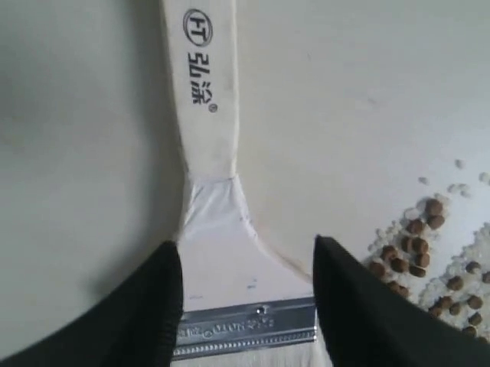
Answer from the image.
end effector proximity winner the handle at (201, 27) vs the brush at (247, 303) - the brush
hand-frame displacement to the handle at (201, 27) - left by 0.6 inches, up by 2.8 inches, forward by 1.5 inches
